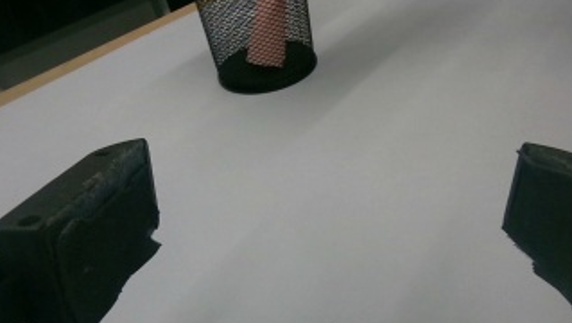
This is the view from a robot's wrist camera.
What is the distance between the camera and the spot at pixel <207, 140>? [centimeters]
approx. 26.6 cm
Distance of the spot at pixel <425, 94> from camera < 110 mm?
no
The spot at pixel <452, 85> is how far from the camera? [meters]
approx. 0.265 m
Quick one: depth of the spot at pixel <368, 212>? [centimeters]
approx. 18.9 cm
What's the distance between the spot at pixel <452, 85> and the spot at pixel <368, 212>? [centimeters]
approx. 13.2 cm
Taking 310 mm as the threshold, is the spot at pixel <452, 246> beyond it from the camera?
no
